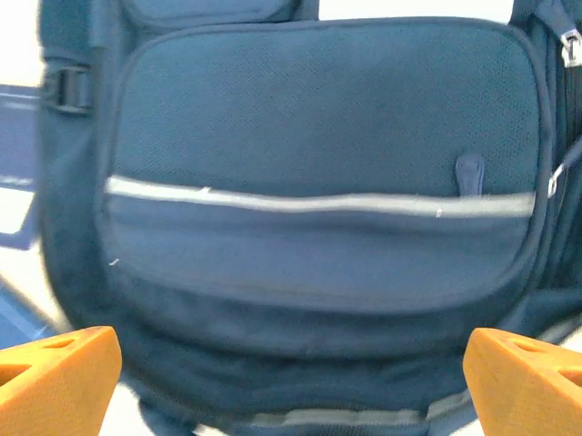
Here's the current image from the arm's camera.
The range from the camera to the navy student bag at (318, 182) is 19.2 cm.
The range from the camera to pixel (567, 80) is 18.5 cm.
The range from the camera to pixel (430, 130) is 18.6 cm.
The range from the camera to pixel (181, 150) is 20.6 cm.
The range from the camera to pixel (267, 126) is 19.8 cm.
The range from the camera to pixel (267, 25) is 20.5 cm.
